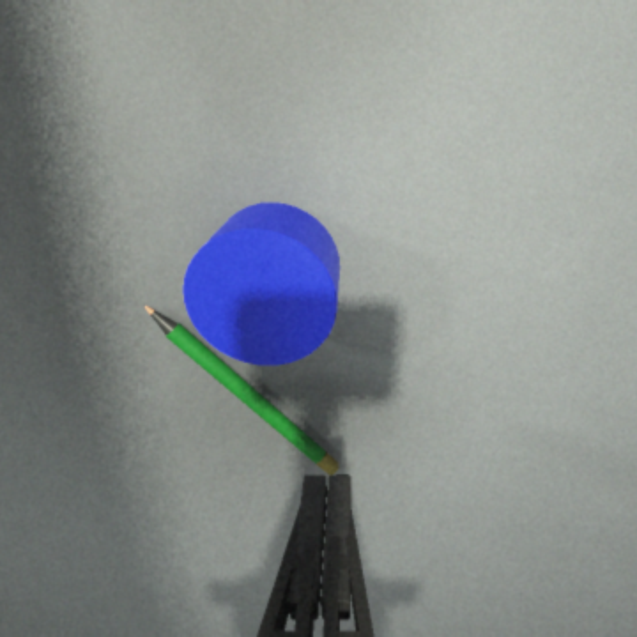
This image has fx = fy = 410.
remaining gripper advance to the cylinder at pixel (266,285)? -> approx. 3.2 centimeters
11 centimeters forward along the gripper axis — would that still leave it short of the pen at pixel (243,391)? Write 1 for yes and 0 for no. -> 0
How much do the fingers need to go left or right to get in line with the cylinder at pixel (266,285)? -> 2.1 centimeters left
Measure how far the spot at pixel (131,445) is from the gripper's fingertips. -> approx. 14.0 centimeters
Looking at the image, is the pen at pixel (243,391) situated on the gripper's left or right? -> left
